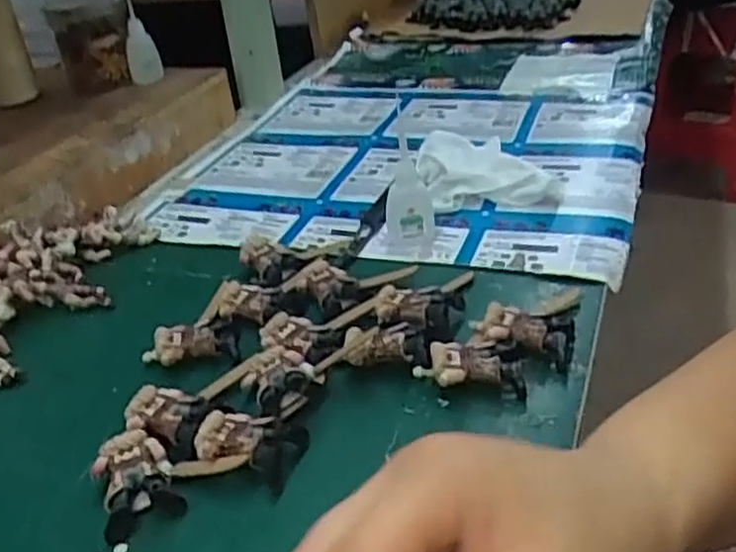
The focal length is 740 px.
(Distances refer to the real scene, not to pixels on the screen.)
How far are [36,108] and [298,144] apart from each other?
301 millimetres

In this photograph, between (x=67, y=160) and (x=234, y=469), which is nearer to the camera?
(x=234, y=469)

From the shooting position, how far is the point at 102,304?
532 millimetres

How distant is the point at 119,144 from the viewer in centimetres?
67.5

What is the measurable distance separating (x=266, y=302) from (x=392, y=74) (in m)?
0.53

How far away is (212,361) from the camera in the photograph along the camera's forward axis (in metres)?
0.46

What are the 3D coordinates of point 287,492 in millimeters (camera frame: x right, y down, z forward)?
(-40, 107, 370)

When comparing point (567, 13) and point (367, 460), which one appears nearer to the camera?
point (367, 460)

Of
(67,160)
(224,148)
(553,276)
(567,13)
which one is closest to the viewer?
(553,276)

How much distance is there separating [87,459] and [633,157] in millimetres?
497

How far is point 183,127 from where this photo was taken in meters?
0.77

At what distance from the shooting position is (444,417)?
0.41 meters

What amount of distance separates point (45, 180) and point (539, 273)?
1.316 ft

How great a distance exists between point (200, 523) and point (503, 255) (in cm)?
28.1

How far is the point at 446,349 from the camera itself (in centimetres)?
42.7

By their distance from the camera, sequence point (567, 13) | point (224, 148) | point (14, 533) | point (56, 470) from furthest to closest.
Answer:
point (567, 13), point (224, 148), point (56, 470), point (14, 533)

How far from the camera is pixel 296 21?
116.6cm

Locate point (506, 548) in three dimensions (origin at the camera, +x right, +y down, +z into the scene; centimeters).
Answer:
(3.8, 7.4, 20.3)

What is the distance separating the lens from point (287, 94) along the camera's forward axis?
34.84 inches

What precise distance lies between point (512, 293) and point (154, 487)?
0.839 ft

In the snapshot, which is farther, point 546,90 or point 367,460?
point 546,90

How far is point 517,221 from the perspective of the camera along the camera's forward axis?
22.57 inches

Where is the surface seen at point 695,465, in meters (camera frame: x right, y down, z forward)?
(0.110, 0.063, 0.250)
